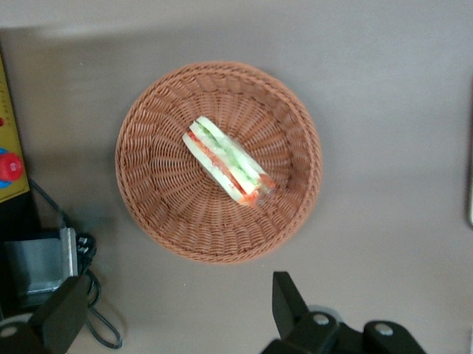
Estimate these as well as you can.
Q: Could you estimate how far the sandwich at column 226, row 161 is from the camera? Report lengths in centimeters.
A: 40.3 cm
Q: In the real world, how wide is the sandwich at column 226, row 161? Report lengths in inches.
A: 2.1 in
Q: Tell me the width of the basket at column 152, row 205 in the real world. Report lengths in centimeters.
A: 29.4 cm
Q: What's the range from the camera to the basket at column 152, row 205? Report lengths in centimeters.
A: 50.2 cm
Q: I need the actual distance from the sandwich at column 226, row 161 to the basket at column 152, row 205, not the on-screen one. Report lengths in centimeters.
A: 16.8 cm
